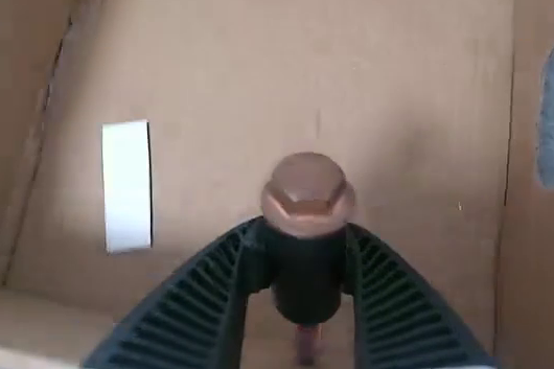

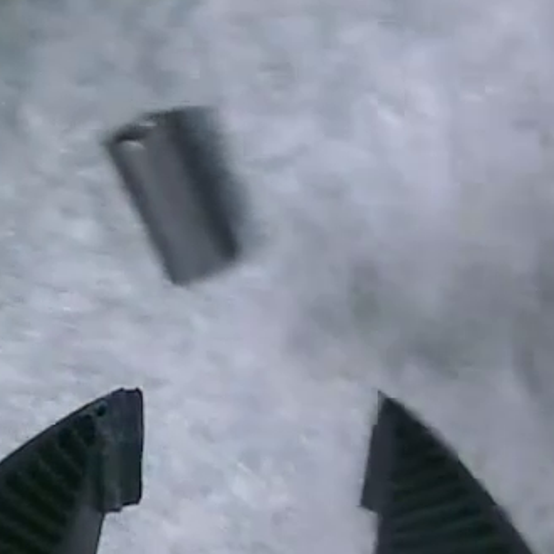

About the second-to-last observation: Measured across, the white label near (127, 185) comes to 1.9 cm.
